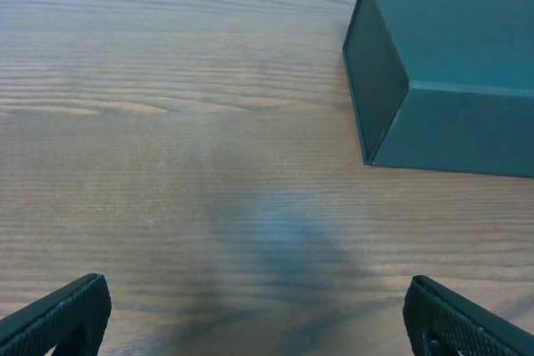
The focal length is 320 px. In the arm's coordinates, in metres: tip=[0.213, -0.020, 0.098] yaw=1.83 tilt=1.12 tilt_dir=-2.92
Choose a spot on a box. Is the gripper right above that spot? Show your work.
Box: at (457, 63)
Spot straight below the gripper: (239, 355)
Gap right in the image: about 0.140 m
Gap up in the image: about 0.161 m
Image right, in the arm's axes = (cos(yaw), sin(yaw)) = (cos(1.83), sin(1.83)) = (-0.256, 0.967)
Image up, in the arm's axes = (-sin(yaw), cos(yaw)) = (-0.967, -0.256)
Move = gap right * image right + gap up * image up = 0.140 * (-0.256, 0.967) + 0.161 * (-0.967, -0.256) = (-0.192, 0.094) m
Goal = tip + move = (0.213, -0.020) + (-0.192, 0.094) = (0.021, 0.074) m
Distance to move = sqrt((-0.192)^2 + 0.094^2) = 0.214 m
Lined up (within 0.02 m)? 0.214 >= 0.02, so no
